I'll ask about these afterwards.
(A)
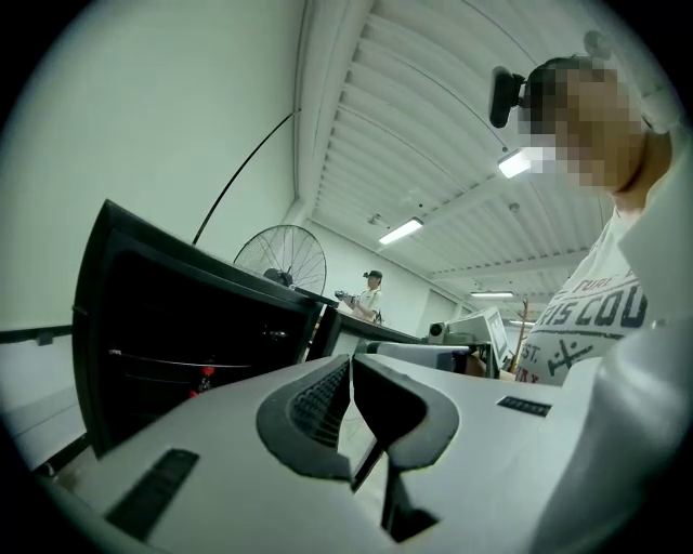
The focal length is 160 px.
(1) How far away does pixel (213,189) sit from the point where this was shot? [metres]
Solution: 0.87
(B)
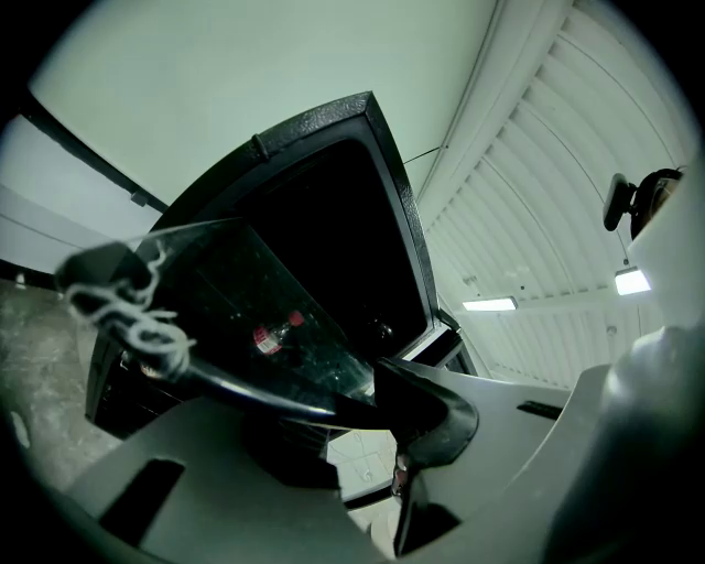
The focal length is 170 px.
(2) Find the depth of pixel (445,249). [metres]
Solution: 3.08
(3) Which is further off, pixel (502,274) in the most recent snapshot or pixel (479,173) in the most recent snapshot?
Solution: pixel (502,274) in the most recent snapshot
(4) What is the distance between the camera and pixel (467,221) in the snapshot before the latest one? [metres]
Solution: 2.22
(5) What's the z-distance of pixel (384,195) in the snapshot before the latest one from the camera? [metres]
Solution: 2.55
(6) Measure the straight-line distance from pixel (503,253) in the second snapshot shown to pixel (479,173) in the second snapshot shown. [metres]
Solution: 1.14
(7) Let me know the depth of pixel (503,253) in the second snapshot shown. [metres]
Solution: 1.85
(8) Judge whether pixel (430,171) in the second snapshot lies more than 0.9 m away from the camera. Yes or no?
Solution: Yes.
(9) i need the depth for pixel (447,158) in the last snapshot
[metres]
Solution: 1.48
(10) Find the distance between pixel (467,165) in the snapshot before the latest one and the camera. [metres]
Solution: 1.41
